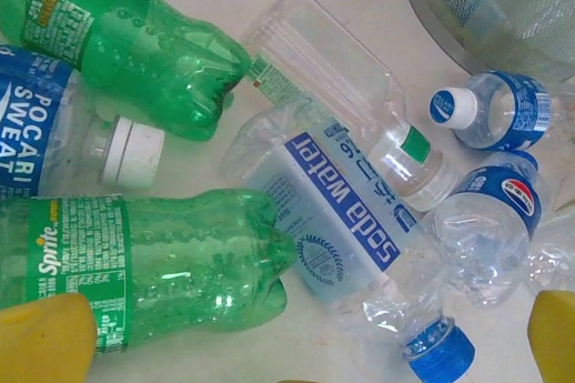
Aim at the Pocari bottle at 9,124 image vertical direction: up
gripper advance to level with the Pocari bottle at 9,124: 7 centimetres
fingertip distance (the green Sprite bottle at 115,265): 8 centimetres
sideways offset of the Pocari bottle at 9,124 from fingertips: left by 11 centimetres
